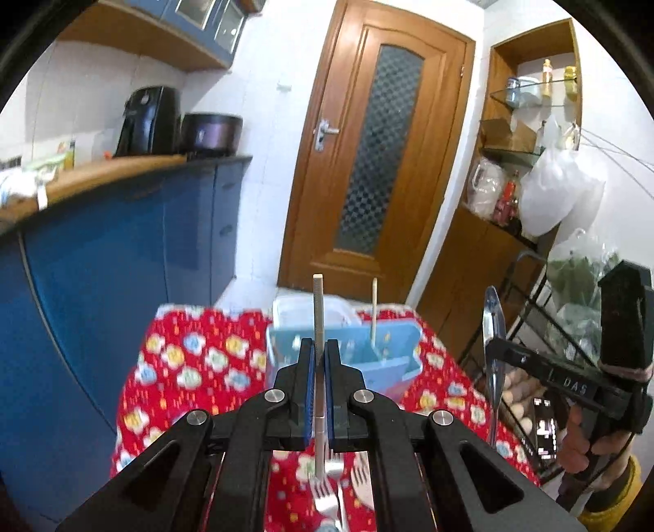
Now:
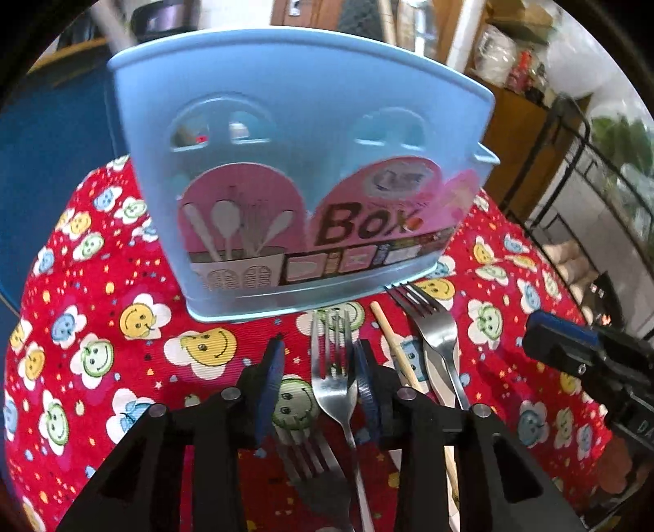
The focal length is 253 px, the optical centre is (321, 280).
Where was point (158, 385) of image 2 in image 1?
hidden
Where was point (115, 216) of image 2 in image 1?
[206, 361]
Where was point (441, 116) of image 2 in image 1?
[381, 376]
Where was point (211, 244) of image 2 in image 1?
hidden
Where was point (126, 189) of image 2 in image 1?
[208, 340]
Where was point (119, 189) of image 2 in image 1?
[201, 338]
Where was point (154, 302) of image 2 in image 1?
hidden
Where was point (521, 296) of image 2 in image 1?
hidden
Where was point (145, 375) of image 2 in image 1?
hidden
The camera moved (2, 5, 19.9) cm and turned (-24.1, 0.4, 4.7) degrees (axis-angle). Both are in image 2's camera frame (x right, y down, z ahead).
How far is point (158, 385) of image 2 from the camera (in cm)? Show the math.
Same point in image 1: hidden, so can't triangulate
Estimated depth ≈ 9.8 cm
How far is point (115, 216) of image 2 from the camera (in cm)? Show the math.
Same point in image 1: (206, 361)
Lens distortion: too large to triangulate
Estimated depth ≈ 17.9 cm
